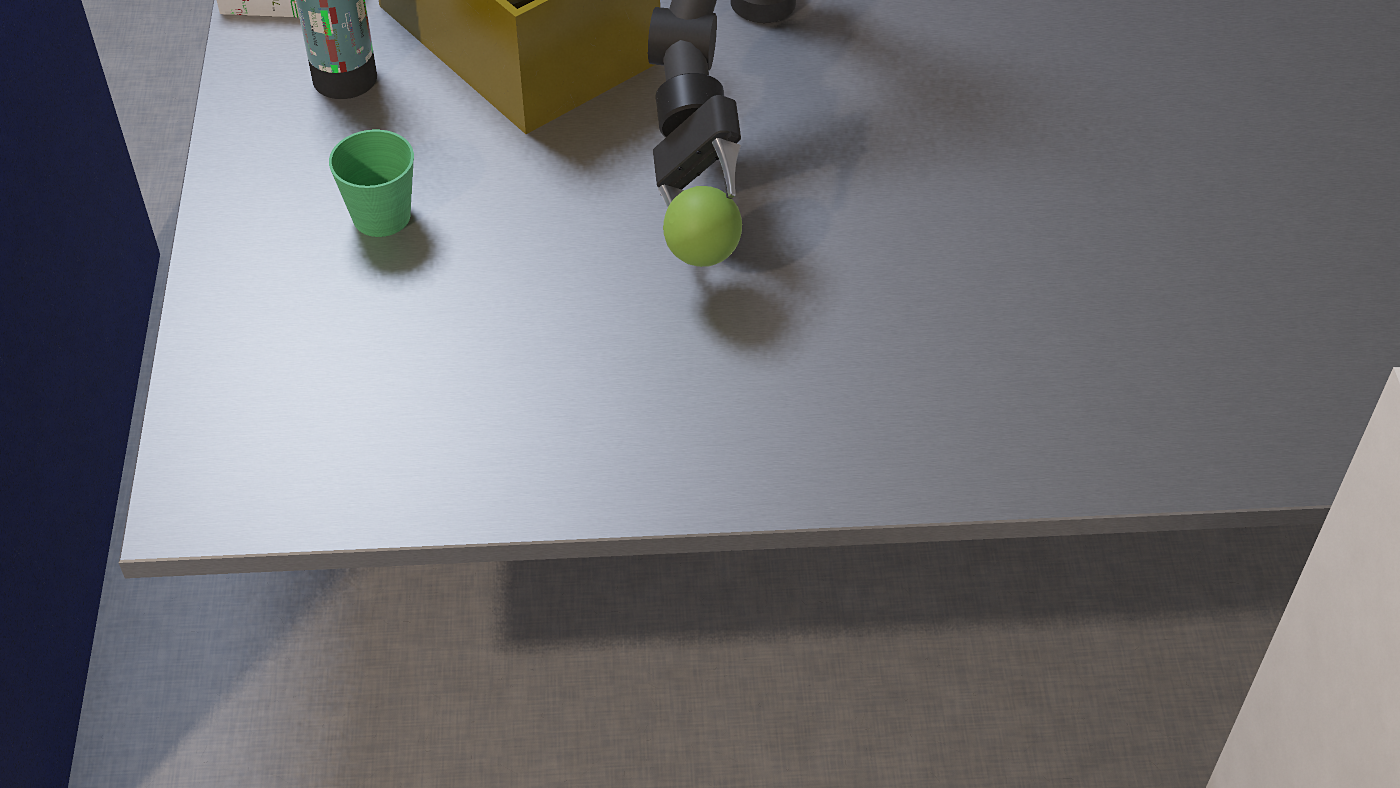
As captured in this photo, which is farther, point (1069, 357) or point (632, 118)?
point (632, 118)

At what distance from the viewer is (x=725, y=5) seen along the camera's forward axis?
2.296 meters

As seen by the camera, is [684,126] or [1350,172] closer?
[684,126]

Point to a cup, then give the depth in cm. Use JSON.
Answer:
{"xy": [372, 168], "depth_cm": 205.0}

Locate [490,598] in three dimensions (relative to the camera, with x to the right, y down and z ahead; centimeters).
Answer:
(-27.8, 27.1, 248.0)

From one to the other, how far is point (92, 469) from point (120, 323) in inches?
10.28

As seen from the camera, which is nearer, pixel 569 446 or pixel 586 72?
pixel 569 446

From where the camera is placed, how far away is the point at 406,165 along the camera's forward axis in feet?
6.651

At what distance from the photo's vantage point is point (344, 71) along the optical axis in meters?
2.152

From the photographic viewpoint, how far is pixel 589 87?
2.170 meters

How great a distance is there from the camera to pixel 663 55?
2.028 meters

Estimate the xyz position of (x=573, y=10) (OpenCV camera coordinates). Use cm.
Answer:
(-14.0, -42.4, 207.0)

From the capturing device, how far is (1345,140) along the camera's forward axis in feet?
7.042

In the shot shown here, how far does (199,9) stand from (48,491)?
1.264 metres

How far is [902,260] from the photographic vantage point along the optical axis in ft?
6.631

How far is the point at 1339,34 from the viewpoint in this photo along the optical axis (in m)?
2.267

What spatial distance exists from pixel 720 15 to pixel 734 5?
2.1 centimetres

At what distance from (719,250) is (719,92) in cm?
19.0
